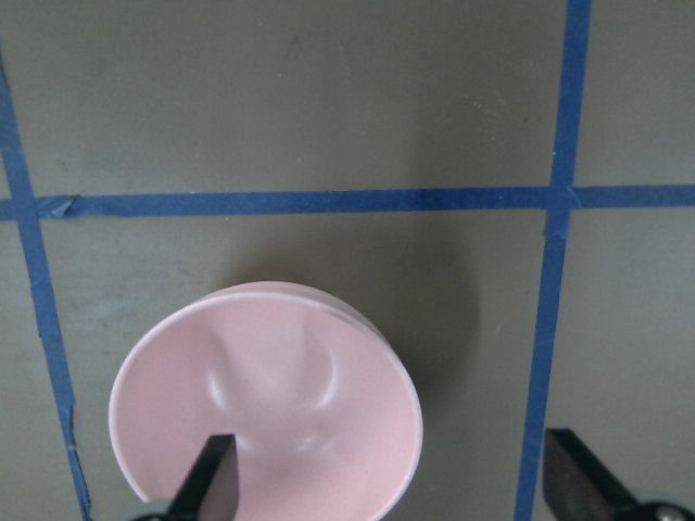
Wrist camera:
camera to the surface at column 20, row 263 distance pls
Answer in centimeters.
23 centimeters
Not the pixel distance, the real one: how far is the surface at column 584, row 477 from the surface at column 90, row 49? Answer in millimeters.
224 millimeters
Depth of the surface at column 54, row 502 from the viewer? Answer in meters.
0.27 meters
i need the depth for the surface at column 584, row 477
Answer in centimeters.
12 centimeters
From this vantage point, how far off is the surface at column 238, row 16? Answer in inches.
8 inches
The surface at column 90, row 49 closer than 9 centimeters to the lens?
Nope
